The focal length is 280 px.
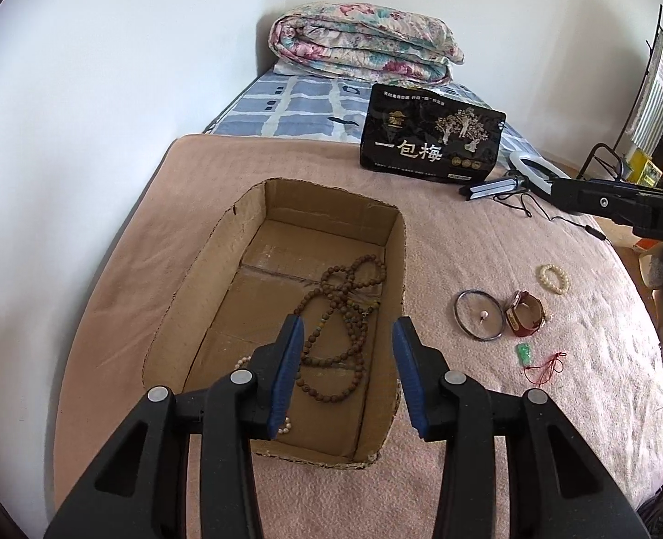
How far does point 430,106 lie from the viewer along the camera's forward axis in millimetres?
365

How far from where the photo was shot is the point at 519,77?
1.137 metres

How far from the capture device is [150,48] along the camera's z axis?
0.882 ft

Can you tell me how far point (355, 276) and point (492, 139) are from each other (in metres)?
0.344

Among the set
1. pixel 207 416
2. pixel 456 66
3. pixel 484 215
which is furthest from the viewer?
pixel 456 66

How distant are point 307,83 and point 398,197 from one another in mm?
664

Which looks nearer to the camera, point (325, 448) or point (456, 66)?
point (325, 448)

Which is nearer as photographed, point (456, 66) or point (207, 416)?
point (207, 416)

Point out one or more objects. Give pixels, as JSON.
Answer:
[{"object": "box", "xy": [394, 255]}]

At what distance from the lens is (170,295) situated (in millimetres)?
268

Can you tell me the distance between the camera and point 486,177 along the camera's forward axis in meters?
0.442

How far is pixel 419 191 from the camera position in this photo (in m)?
0.433

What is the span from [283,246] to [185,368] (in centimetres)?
17.1

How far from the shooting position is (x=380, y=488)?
180 millimetres

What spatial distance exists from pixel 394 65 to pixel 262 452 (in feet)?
3.762

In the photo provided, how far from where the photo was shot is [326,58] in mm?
812

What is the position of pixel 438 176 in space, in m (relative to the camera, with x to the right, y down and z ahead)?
(0.185, -0.159, 0.451)

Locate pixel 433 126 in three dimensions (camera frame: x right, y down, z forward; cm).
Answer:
(16.1, -22.5, 38.8)
